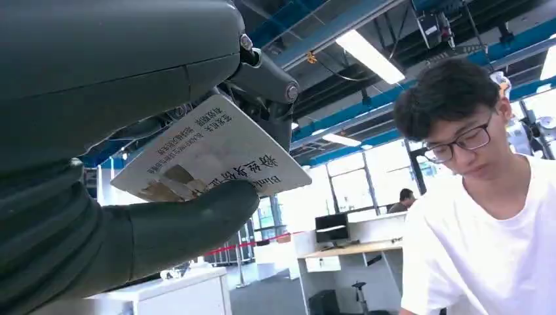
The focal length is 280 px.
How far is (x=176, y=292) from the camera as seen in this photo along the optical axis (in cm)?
54.0

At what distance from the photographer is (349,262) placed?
7.688ft

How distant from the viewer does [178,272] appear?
56.8 cm

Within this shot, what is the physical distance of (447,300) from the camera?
2.109 feet

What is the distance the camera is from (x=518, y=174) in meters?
0.531
